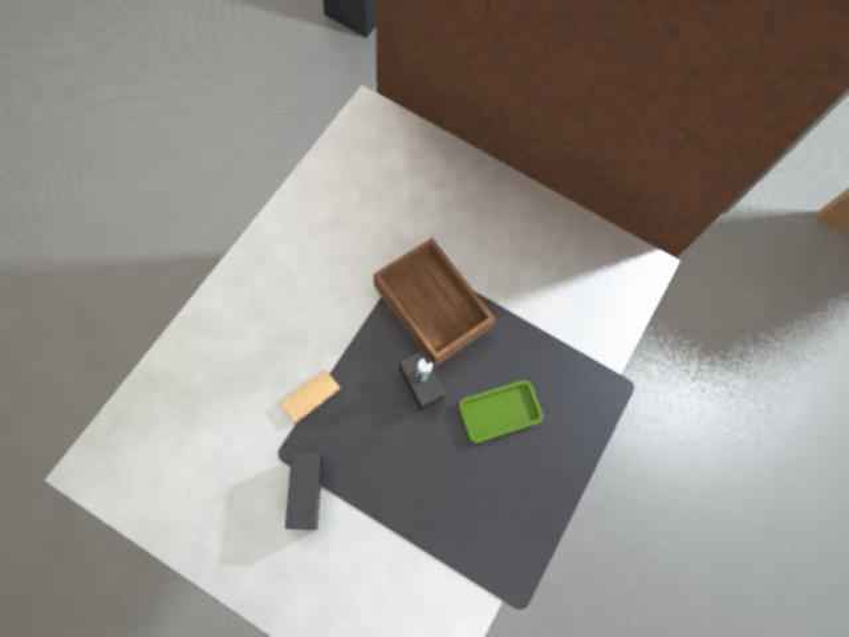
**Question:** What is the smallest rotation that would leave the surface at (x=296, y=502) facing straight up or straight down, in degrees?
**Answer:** approx. 0 degrees

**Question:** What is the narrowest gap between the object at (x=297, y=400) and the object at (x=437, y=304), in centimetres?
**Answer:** approx. 14.6 cm

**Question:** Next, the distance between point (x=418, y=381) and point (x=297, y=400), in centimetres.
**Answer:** approx. 19.3 cm

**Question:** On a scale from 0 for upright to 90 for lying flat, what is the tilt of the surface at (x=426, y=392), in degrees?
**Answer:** approx. 90 degrees

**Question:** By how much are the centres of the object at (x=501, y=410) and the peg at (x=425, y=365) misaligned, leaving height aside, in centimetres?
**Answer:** approx. 13.6 cm

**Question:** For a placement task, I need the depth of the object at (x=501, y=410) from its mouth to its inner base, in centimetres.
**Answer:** approx. 0.9 cm

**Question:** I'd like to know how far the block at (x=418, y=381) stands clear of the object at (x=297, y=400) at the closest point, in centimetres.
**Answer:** approx. 10.1 cm

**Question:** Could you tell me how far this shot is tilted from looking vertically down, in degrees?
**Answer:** approx. 20 degrees

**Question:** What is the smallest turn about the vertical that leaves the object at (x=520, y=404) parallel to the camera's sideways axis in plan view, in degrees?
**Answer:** approx. 18 degrees

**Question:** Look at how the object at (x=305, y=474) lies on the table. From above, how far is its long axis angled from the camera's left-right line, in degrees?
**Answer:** approx. 89 degrees

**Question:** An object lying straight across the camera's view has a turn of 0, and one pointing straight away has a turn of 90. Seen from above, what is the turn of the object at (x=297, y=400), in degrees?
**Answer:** approx. 40 degrees

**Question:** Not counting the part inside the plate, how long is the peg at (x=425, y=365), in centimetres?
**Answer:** approx. 5.7 cm

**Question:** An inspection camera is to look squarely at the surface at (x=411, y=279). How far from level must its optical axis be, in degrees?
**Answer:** approx. 90 degrees

